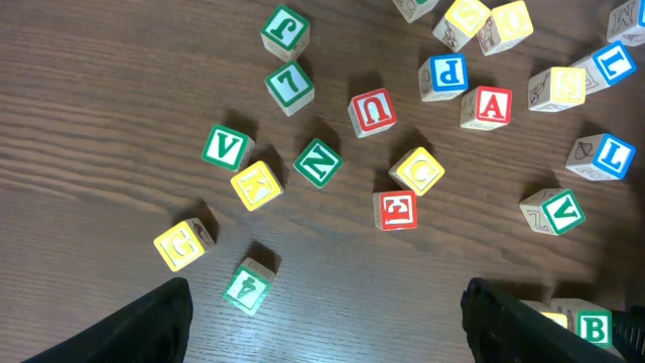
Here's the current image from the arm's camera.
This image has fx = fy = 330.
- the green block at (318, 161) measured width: 29 millimetres
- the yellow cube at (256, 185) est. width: 31 millimetres
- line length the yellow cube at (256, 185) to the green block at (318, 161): 52 millimetres
